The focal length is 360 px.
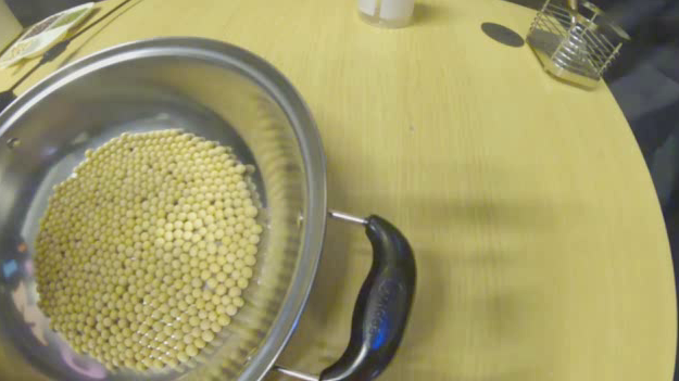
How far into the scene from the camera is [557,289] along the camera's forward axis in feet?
0.653

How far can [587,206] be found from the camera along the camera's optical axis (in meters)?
0.237

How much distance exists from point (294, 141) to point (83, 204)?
174 millimetres

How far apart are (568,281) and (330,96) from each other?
0.244 m

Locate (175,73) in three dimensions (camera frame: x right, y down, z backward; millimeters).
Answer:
(-110, -96, -210)

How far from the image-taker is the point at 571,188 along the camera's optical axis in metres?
0.245

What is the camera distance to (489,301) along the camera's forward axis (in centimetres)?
19.4

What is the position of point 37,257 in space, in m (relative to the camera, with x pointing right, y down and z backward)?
(-0.227, 0.046, -0.185)

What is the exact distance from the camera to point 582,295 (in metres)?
0.197

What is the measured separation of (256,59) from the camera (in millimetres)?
191

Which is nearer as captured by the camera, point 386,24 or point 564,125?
point 564,125

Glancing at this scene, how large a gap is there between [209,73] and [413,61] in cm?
19.5

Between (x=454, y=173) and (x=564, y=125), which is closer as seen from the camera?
(x=454, y=173)

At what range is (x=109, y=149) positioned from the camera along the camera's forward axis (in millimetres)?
230

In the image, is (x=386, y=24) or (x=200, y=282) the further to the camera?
(x=386, y=24)

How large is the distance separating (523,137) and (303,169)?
209mm

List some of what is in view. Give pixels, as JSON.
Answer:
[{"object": "wire holder", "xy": [575, 38]}]

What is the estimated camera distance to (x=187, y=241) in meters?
0.199
